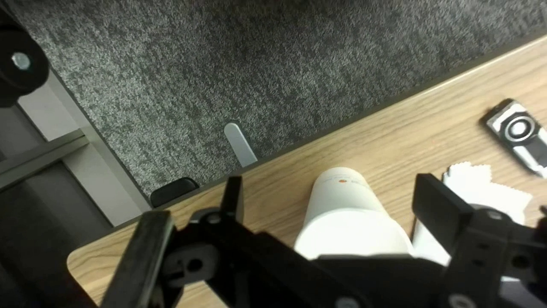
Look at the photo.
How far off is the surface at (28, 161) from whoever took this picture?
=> The depth is 98.3 centimeters.
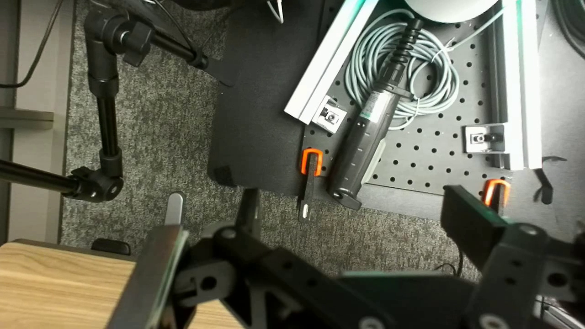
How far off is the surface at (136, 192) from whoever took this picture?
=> The depth is 136.9 centimeters.
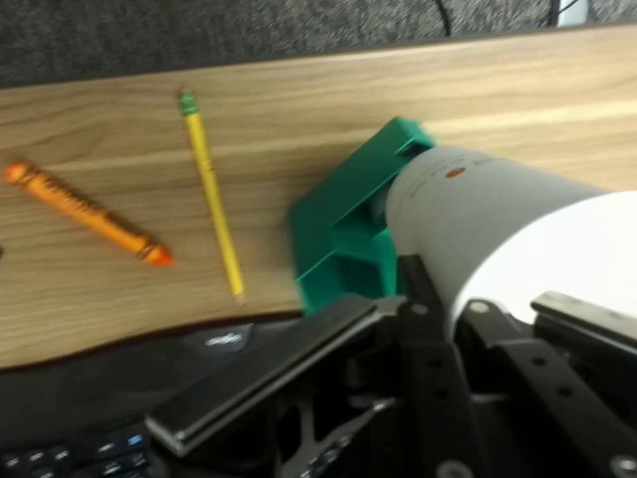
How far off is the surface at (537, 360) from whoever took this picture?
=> The depth is 9.7 centimeters.
